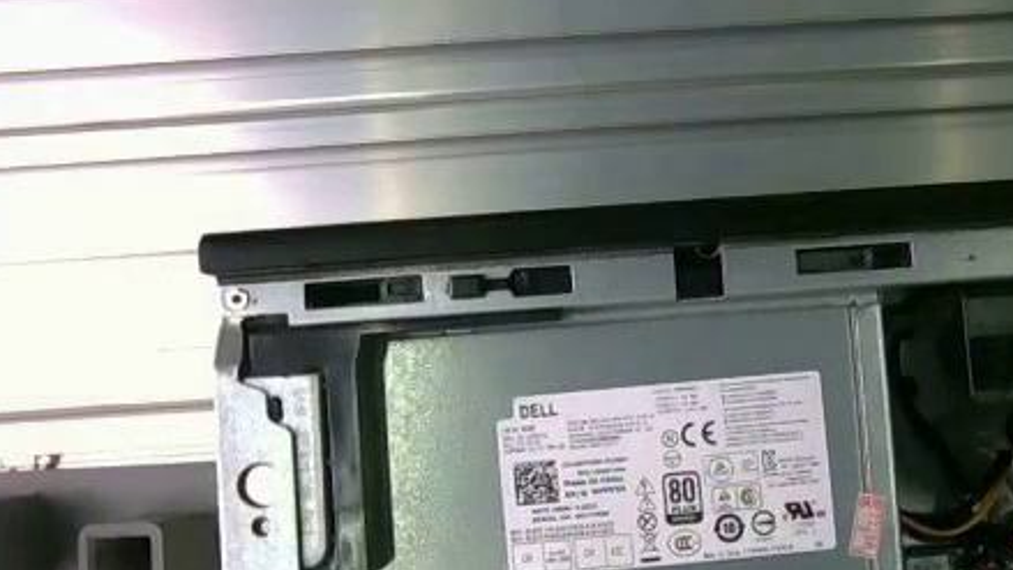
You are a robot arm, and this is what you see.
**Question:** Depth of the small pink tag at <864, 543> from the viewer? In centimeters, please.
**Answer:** 21.6cm

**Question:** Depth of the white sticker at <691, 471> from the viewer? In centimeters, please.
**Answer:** 21.6cm

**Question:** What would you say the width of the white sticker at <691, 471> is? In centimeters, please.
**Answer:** 4.2cm

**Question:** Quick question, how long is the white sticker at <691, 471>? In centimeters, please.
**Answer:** 7.7cm

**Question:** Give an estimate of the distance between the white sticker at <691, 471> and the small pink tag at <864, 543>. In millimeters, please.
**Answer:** 45mm

